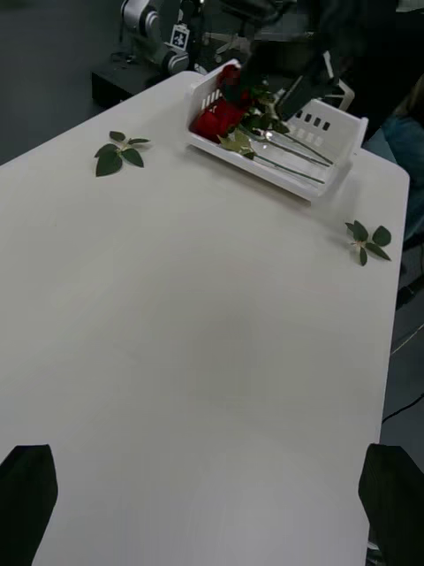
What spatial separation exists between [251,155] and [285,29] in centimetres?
37.6

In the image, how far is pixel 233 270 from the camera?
1.899 feet

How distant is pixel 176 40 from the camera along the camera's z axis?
1.823m

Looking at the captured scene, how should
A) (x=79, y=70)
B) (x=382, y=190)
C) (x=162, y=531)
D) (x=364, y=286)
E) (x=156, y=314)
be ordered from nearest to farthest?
(x=162, y=531) → (x=156, y=314) → (x=364, y=286) → (x=382, y=190) → (x=79, y=70)

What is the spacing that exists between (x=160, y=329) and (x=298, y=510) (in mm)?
269

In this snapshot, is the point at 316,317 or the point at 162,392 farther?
the point at 316,317

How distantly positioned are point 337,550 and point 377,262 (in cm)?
49.4

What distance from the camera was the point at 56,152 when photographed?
2.176 feet

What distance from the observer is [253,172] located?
0.736 metres

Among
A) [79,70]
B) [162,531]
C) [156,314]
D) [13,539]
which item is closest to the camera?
[13,539]

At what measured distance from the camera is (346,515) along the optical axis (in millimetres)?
387

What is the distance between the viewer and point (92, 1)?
341.3 cm

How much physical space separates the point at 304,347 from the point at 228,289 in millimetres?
144

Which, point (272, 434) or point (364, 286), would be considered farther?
point (364, 286)

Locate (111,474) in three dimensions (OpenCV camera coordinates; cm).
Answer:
(-10.3, 20.0, 36.0)

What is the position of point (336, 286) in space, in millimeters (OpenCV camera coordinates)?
(225, 5, 613)

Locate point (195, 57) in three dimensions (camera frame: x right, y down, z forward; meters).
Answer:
(-0.097, -1.514, 2.297)

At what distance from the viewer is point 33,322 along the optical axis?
44.3 cm

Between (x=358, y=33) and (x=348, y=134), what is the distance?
503mm

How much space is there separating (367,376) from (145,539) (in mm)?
361

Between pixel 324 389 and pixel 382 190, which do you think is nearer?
pixel 324 389

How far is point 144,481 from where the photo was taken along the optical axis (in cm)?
36.3

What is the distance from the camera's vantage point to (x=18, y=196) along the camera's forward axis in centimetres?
57.1
